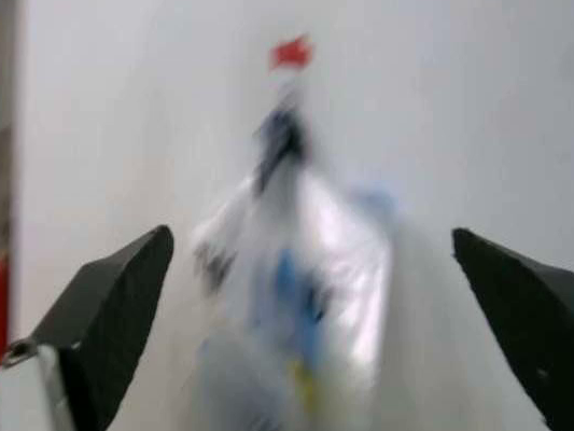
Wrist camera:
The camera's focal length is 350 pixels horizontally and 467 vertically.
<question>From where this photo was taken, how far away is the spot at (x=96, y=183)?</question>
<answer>approx. 27.2 inches</answer>
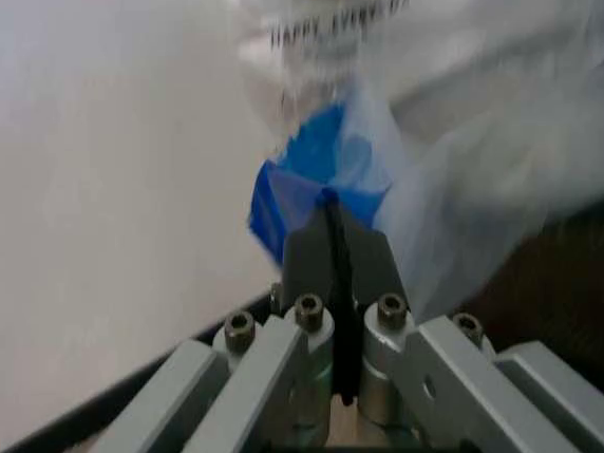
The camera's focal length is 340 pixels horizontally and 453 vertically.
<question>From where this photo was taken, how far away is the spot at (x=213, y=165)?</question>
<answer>approx. 20.5 inches</answer>
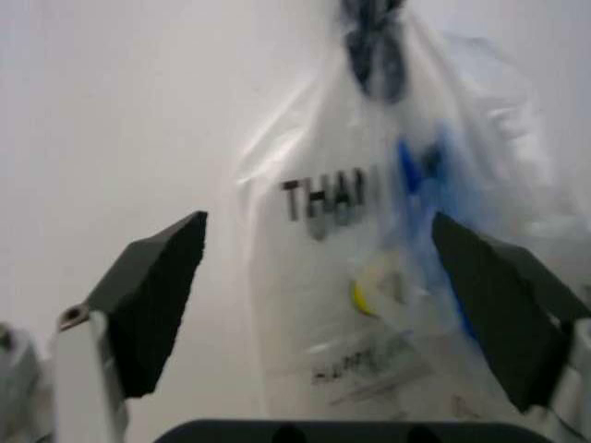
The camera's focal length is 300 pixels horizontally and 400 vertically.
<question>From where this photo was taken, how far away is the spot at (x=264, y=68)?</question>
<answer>approx. 11.7 inches</answer>
